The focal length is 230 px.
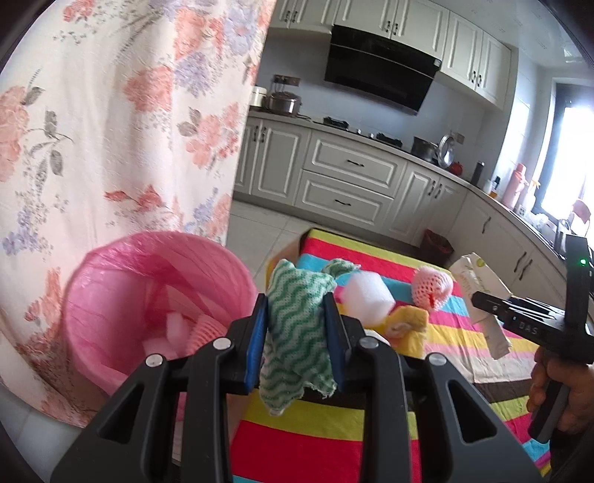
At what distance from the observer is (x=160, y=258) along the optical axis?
1.009ft

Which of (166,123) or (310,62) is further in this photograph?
(310,62)

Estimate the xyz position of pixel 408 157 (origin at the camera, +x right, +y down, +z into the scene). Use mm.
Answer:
(823, -629, 1430)

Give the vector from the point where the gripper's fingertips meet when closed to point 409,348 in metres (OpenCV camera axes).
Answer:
(0.146, 0.098, 0.114)

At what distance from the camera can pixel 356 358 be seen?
7.1 centimetres

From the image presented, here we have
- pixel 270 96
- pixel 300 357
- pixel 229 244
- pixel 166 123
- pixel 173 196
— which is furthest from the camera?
pixel 270 96

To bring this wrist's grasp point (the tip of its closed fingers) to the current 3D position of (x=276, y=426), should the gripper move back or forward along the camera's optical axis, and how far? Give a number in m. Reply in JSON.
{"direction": "forward", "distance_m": 0.056}

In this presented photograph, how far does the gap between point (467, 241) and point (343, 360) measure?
5.789 feet

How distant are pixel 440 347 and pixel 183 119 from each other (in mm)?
585

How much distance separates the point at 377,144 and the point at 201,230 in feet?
4.626

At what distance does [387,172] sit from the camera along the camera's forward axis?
1.545 m

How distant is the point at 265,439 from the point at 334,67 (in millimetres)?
2198

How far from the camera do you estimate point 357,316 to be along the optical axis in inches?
12.21

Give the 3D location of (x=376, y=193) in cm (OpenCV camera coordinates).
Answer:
(62.0, -39.4, 164.2)

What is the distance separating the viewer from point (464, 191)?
143.0 cm

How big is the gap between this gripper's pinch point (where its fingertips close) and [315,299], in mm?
22

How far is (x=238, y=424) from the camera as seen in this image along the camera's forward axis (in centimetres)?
18.0

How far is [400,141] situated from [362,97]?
578 mm

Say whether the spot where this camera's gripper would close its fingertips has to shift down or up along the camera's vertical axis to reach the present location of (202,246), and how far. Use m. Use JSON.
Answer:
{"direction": "up", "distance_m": 0.032}

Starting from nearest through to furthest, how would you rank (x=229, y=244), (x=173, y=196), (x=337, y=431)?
(x=337, y=431) → (x=173, y=196) → (x=229, y=244)

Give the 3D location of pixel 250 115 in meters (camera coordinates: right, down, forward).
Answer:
(-0.340, -0.986, 1.535)

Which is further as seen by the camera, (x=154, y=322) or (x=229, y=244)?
(x=229, y=244)

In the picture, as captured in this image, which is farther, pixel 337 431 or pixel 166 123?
pixel 166 123

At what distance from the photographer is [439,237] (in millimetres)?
1613

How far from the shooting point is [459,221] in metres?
1.493

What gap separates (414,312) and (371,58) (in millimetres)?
1964

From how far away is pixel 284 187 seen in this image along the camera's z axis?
70.43 inches
